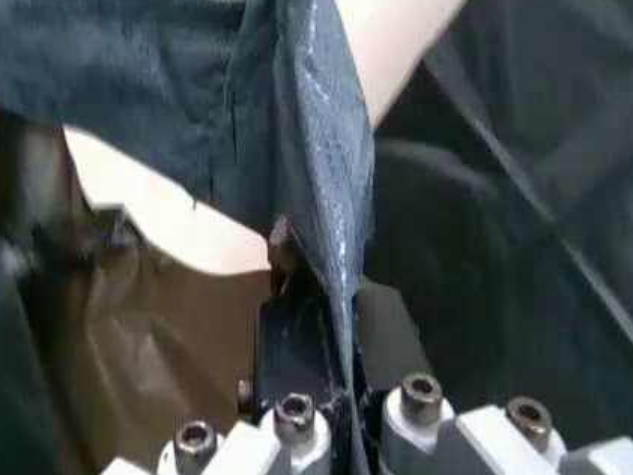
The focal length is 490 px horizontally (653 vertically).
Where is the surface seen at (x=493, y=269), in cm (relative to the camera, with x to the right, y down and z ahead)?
(8.5, 1.2, 24.5)

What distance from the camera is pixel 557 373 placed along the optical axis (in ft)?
0.765

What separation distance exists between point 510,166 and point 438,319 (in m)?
0.065

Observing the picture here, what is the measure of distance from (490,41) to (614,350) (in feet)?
0.409

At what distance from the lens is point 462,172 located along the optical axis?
25.6cm

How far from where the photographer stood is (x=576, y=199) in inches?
9.21

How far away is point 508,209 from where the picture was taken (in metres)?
0.244

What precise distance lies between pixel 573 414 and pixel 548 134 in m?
0.097

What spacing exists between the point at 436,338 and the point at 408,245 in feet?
0.128

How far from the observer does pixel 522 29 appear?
25.5cm

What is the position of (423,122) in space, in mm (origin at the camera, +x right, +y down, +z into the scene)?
(56, -46, 273)

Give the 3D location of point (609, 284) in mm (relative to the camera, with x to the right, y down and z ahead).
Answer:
(128, 16, 227)

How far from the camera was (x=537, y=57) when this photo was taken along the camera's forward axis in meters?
0.249

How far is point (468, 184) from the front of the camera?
0.254 meters

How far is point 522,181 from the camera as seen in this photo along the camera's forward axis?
0.243 meters

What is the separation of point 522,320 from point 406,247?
0.201 ft

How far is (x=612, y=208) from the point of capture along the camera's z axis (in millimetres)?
229
